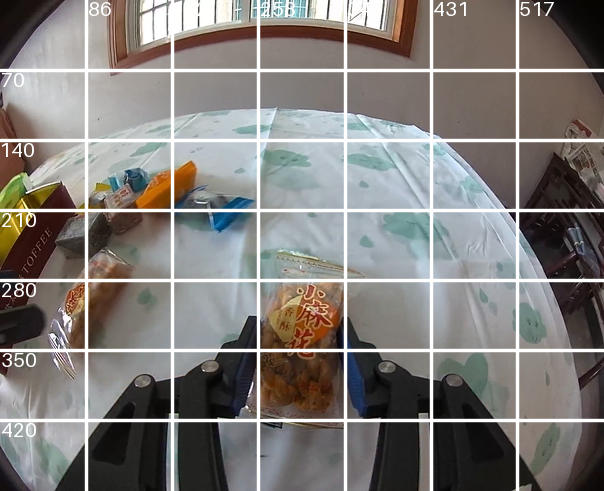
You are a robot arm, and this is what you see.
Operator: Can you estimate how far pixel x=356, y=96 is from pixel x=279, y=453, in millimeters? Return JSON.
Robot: {"value_mm": 1209}
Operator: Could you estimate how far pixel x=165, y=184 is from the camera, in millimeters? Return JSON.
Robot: {"value_mm": 166}
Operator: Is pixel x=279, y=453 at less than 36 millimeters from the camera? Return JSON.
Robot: {"value": false}
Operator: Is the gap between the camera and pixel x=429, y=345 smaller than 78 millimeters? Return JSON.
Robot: {"value": false}
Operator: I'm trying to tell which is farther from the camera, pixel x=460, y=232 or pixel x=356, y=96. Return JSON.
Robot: {"value": "pixel x=356, y=96"}
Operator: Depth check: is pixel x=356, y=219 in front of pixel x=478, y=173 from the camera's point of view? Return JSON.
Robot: {"value": true}
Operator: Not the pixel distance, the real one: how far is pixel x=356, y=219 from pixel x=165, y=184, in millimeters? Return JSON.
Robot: {"value_mm": 166}
